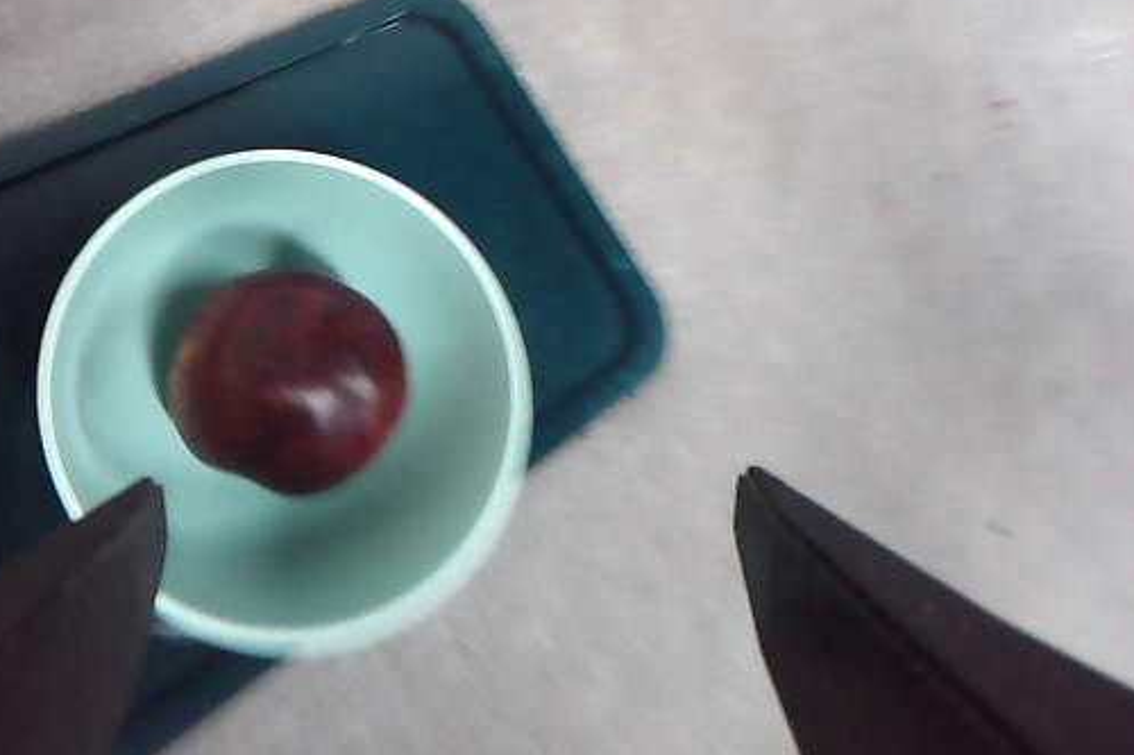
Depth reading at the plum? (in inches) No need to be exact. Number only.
10
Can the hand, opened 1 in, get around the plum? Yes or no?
no
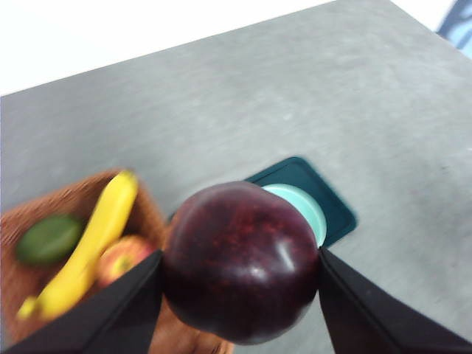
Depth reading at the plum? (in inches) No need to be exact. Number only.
4
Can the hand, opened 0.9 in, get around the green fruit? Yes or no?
no
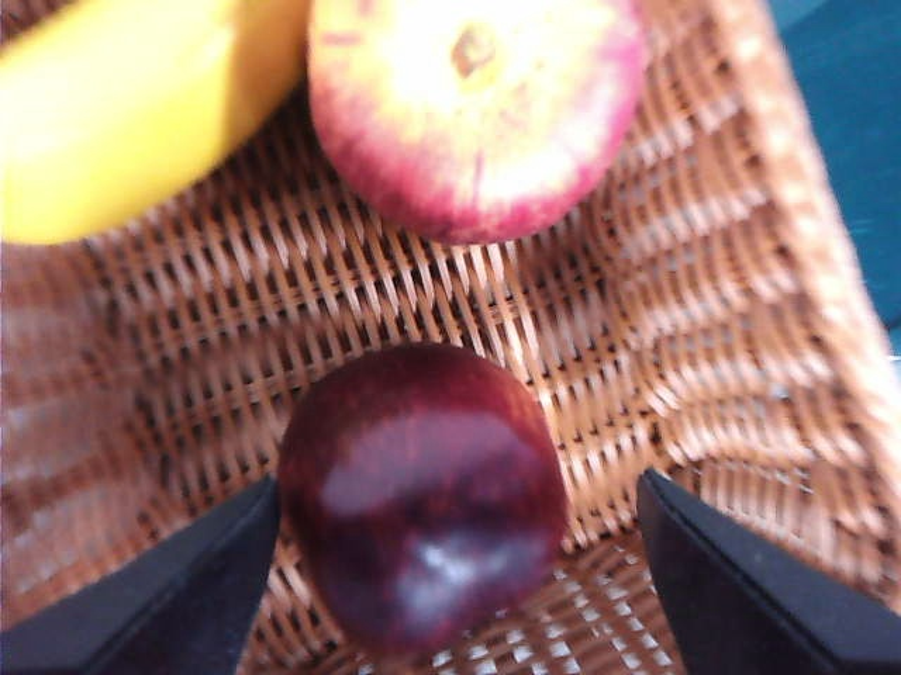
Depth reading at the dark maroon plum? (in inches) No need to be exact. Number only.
5
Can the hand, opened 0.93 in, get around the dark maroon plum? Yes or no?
no
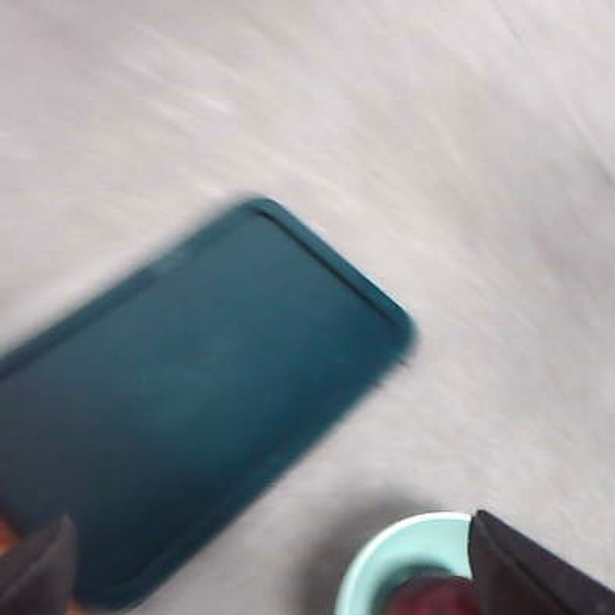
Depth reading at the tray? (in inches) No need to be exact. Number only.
17
